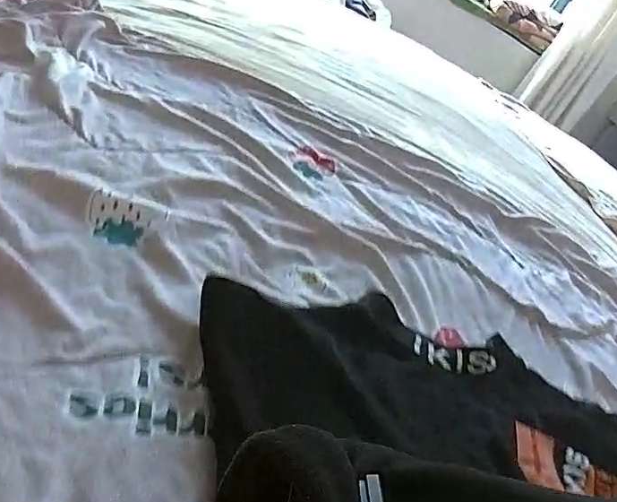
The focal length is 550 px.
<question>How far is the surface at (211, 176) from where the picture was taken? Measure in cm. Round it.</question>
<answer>47</answer>
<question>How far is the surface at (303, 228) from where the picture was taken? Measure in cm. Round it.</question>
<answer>48</answer>
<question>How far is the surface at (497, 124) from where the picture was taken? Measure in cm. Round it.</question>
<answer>131</answer>
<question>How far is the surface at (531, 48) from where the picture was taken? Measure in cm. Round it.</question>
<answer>278</answer>
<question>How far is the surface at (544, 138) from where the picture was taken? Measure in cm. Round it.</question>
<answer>146</answer>
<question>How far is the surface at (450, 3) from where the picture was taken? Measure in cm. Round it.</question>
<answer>268</answer>
